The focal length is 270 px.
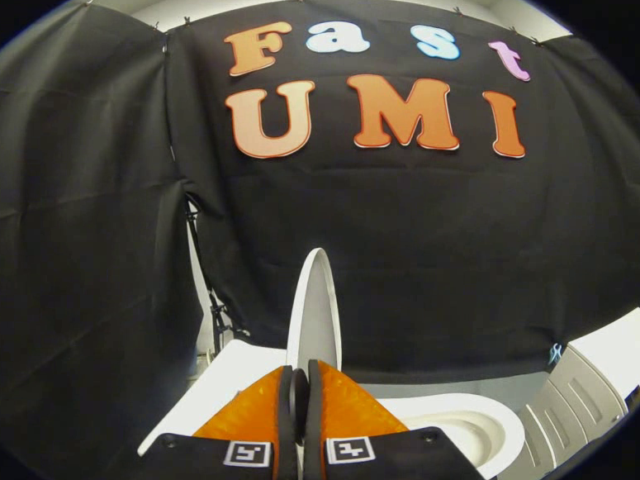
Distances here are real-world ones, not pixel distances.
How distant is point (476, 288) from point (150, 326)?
1.483 metres

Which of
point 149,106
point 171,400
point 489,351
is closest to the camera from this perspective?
point 149,106

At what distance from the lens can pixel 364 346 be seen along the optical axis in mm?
1337

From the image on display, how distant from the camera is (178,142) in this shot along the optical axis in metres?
0.974

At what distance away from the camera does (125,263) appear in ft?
2.555

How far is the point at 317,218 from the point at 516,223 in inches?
36.42

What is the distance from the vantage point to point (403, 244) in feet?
3.610

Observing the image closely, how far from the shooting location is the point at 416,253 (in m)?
1.103

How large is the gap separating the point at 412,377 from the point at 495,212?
114.0 centimetres

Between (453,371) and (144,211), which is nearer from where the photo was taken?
(144,211)

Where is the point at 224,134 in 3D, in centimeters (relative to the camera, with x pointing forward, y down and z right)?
(104.9, -55.0, -41.6)

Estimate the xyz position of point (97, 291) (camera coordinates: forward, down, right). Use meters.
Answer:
(0.625, 0.183, -0.727)

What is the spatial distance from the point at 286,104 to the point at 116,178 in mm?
739

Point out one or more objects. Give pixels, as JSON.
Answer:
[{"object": "white toilet lid", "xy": [315, 315]}]

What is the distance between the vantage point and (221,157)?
111.3cm

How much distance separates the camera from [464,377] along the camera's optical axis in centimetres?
123.9

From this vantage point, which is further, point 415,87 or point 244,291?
point 244,291

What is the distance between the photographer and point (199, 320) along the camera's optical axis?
1.332 metres
